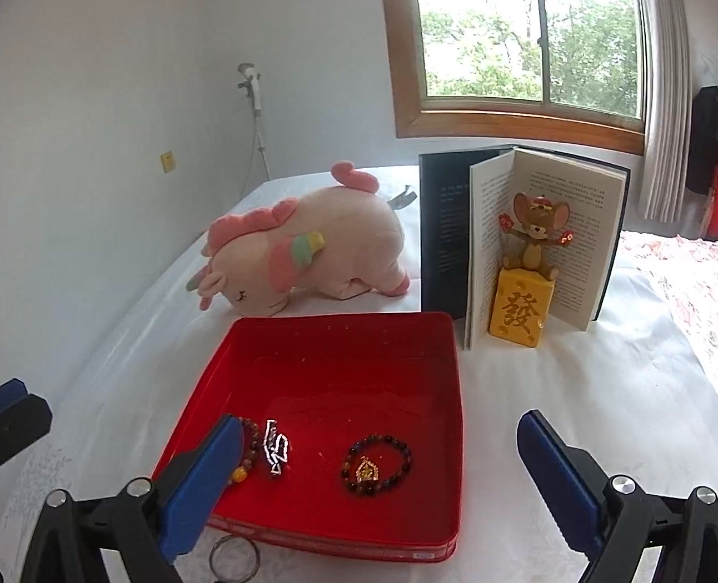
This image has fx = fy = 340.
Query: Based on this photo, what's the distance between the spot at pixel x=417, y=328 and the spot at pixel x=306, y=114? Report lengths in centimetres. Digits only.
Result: 159
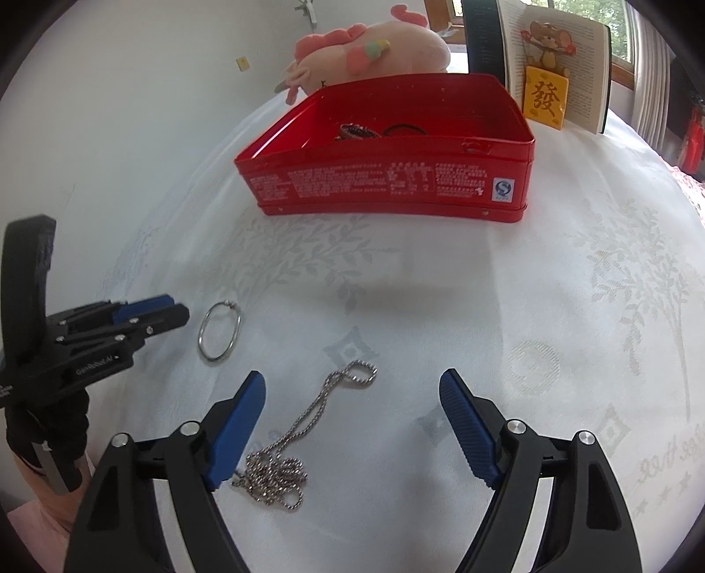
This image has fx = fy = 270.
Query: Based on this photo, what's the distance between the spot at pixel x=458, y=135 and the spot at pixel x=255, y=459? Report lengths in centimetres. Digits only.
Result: 36
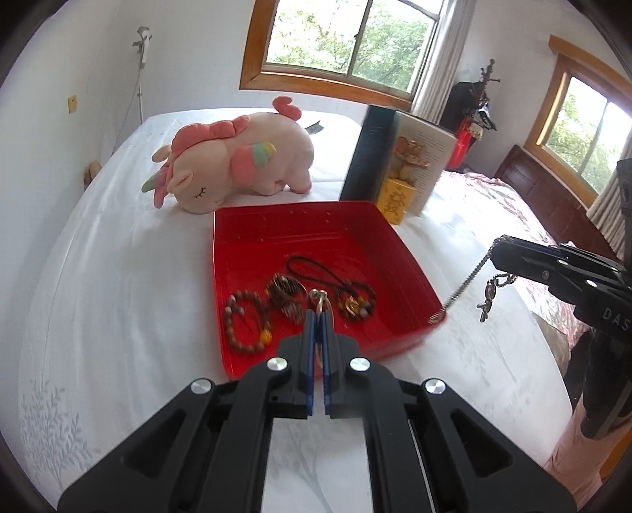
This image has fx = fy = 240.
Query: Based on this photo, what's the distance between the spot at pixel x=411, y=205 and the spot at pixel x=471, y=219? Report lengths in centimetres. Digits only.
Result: 115
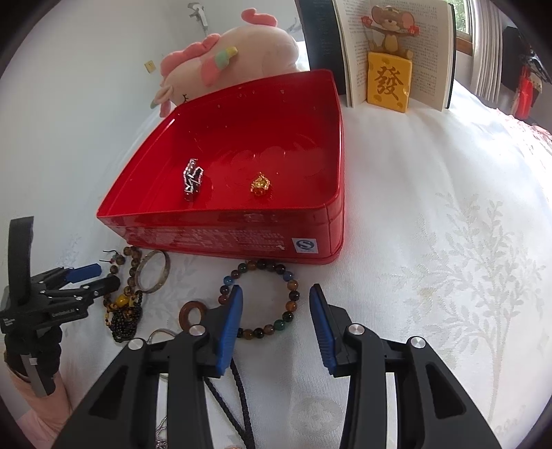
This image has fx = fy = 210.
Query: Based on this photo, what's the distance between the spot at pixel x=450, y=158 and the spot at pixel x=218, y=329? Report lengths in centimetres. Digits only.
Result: 27
